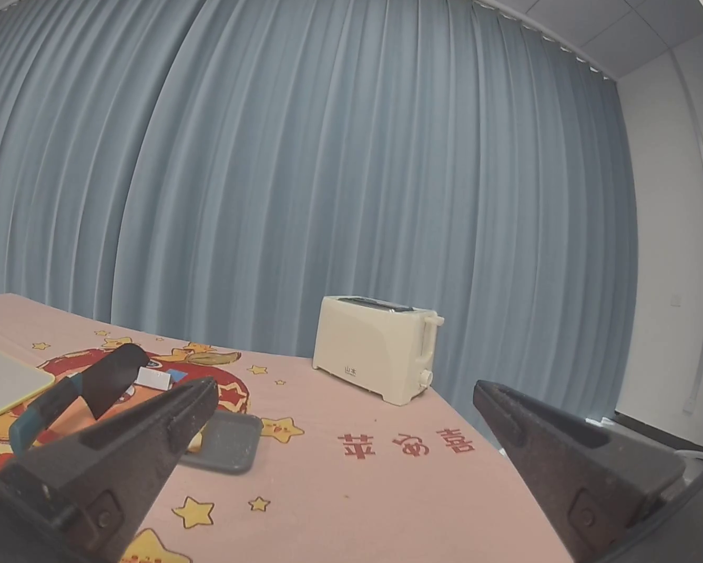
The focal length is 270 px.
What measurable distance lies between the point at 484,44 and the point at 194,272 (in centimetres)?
198.3

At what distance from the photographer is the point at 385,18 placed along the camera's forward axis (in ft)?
3.436

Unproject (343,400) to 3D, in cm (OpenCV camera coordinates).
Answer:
(-1.4, 20.4, 45.4)

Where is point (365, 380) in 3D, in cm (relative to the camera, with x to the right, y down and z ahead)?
(2.5, 18.0, 48.8)

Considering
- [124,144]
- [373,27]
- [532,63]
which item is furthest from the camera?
[532,63]

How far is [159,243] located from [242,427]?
3.277 ft

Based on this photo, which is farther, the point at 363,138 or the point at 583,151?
the point at 583,151

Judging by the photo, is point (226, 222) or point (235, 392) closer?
point (235, 392)

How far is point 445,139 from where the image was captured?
114.1cm

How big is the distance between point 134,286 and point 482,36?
2.276 metres

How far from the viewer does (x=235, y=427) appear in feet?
1.034

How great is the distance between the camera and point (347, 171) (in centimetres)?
109.2

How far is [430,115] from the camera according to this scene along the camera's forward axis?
112.1 centimetres

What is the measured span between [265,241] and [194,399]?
1048 mm

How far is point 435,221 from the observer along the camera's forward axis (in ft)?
3.836

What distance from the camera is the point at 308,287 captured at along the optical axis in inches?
43.69

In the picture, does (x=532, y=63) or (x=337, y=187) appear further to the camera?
(x=532, y=63)

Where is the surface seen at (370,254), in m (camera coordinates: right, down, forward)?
(0.081, -0.113, 1.141)

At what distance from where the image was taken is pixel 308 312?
112.1cm

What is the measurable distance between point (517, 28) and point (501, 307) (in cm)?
184.2

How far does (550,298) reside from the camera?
1306mm

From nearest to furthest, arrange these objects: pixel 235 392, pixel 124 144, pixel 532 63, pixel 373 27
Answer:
1. pixel 235 392
2. pixel 124 144
3. pixel 373 27
4. pixel 532 63

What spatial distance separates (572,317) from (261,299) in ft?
5.517
